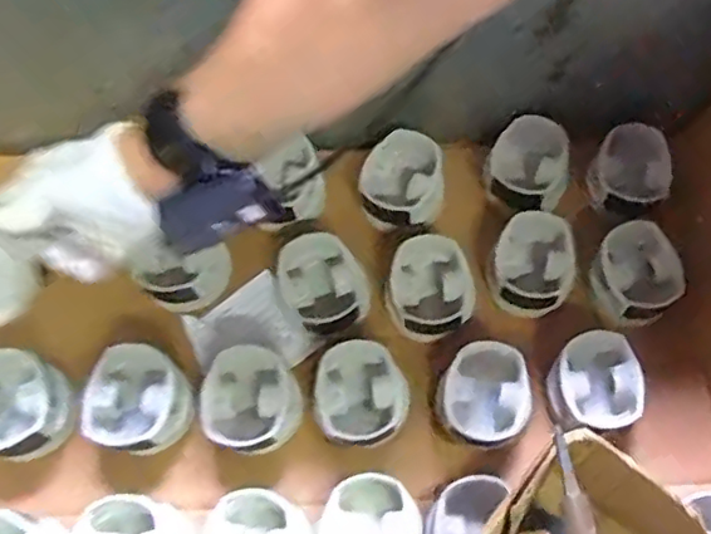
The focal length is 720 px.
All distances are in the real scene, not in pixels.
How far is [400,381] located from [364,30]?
0.272 metres

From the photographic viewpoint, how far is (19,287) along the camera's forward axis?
52.1 centimetres

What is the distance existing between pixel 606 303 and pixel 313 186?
0.268m

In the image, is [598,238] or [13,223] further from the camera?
[598,238]

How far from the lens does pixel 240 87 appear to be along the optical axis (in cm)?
39.6

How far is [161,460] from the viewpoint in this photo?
22.37 inches

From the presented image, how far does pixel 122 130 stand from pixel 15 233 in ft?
0.357

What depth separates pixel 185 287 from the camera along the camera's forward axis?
0.591 metres

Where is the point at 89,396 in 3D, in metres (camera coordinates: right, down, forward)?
(-0.194, 0.098, 0.557)

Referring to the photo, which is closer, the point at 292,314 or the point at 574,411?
the point at 574,411

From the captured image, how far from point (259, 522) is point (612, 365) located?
0.968ft

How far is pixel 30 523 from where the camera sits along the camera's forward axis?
52.3 centimetres

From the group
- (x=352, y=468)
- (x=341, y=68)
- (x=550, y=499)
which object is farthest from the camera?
(x=352, y=468)

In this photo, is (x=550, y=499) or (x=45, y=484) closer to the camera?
(x=550, y=499)

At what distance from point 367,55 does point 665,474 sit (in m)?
0.420

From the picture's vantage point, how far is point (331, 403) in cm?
54.8

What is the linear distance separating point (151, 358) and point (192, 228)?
0.182 m

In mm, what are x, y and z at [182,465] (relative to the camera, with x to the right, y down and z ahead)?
(-132, 156, 570)

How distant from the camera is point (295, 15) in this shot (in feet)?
1.185

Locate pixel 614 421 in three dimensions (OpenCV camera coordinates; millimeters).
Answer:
(200, 119, 524)

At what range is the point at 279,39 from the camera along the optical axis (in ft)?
1.225

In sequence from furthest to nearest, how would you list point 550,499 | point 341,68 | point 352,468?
point 352,468
point 550,499
point 341,68

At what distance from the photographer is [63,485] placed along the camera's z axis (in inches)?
22.57
